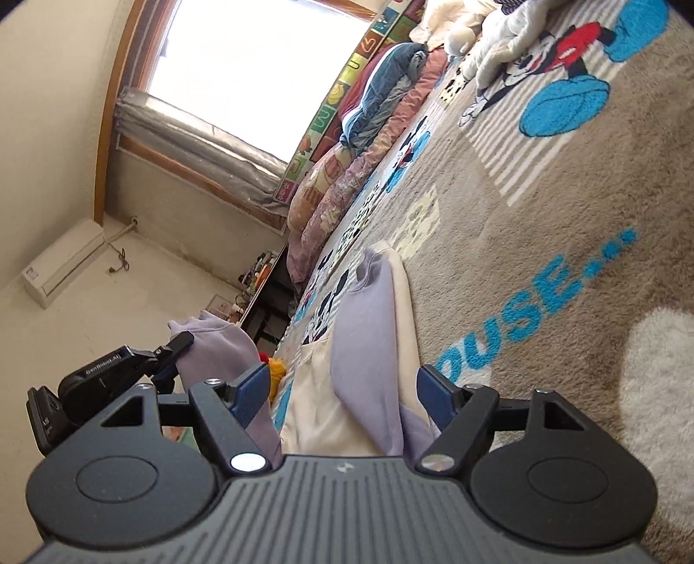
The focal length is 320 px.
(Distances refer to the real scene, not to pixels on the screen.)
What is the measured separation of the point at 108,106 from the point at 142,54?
1.444 feet

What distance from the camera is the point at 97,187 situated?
1.992 m

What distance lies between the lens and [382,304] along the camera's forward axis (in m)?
0.317

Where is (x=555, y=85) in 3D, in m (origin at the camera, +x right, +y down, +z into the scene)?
(0.196, -0.191, 0.204)

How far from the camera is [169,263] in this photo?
246.0cm

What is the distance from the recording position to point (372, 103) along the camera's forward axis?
1.182m

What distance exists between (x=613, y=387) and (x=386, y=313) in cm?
21.9

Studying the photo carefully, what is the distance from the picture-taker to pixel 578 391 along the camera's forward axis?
101 millimetres

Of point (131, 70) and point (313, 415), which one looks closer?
point (313, 415)

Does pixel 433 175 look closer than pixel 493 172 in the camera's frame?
No

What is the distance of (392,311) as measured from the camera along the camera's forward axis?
0.290 m

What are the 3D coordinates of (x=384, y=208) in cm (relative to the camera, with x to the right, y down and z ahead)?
(8.5, -17.0, 63.6)

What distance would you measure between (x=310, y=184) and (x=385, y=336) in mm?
1447

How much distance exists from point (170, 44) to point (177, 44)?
0.064 m

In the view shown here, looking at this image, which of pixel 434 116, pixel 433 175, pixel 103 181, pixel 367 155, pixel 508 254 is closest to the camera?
pixel 508 254

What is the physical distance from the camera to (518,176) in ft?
0.721

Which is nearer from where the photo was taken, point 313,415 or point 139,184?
point 313,415

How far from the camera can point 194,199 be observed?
2200mm

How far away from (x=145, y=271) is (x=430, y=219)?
2559mm

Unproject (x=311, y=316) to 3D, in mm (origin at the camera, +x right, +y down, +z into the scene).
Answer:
(-83, 63, 852)

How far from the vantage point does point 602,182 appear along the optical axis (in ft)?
0.416

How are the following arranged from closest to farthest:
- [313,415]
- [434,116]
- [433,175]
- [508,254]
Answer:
[508,254] → [313,415] → [433,175] → [434,116]

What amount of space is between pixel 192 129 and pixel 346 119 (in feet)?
3.567
